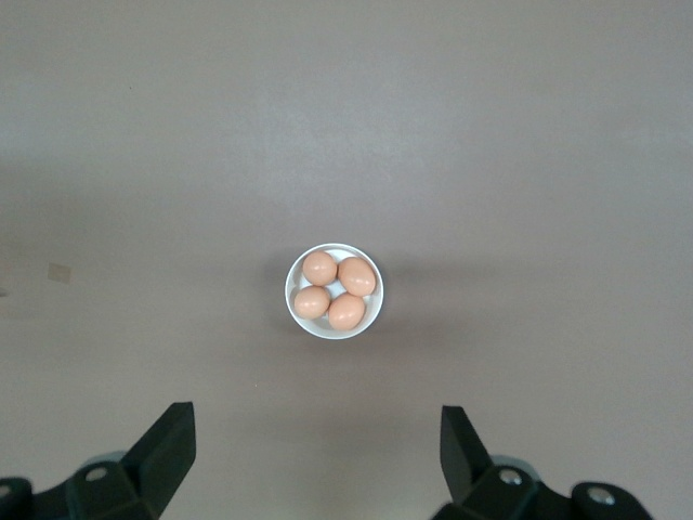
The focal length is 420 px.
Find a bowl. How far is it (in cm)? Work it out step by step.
Position in the image: (318, 327)
Edges: (285, 291), (383, 291)
Apparent size = 383 - 285 = 98 px
Real size ≈ 12.1 cm
Depth = focal length · real size / apparent size = 420 · 12.1 / 98 = 51.9 cm
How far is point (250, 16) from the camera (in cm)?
50.4
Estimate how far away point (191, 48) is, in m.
0.510
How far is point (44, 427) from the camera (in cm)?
59.0
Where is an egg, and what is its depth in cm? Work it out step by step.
Position in the image: (357, 276)
Edges: (356, 257), (356, 295)
Apparent size = 295 - 257 = 38 px
Real size ≈ 4.6 cm
Depth = focal length · real size / apparent size = 420 · 4.6 / 38 = 50.8 cm
